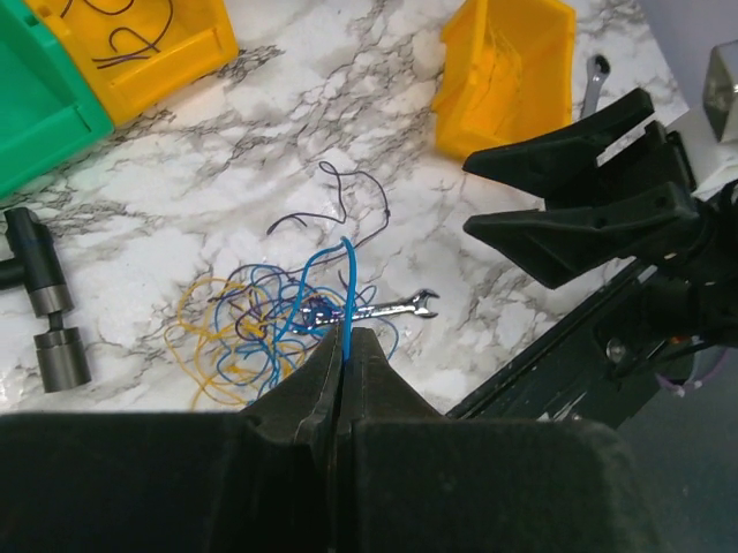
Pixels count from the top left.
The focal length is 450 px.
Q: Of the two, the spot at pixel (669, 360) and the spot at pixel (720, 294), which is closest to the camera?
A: the spot at pixel (720, 294)
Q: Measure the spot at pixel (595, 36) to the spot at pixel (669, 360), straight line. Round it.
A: 17 inches
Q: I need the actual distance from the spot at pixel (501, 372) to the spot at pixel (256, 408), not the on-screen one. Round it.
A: 17 inches
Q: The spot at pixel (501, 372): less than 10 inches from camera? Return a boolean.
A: false
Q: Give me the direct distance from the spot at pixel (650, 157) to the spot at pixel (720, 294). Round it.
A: 6 inches
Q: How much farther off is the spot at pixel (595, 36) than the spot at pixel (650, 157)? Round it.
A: 13 inches
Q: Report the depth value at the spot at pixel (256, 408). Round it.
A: 3 inches
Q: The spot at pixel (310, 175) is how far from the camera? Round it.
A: 16 inches
